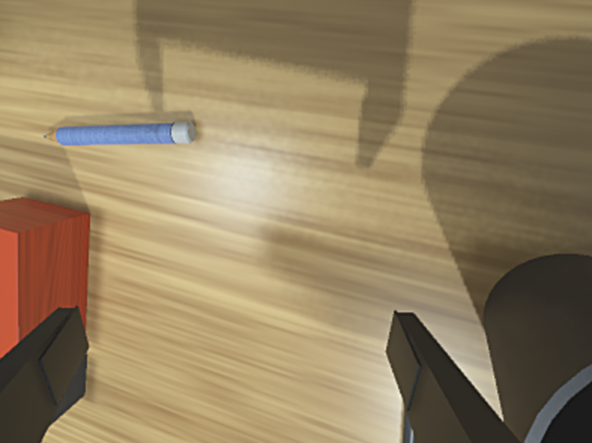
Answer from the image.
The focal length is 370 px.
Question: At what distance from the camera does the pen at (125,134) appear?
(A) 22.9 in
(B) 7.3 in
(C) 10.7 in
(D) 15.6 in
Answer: B

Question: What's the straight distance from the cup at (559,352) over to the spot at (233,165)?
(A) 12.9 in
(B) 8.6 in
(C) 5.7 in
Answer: C

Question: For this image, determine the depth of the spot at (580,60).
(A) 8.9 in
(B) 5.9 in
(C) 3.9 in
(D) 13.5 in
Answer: B

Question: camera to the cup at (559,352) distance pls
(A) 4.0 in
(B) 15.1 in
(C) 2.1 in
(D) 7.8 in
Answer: A

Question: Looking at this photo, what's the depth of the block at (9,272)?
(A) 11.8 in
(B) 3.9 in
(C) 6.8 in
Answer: C

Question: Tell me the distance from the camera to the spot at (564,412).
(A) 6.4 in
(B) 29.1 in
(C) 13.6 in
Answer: A

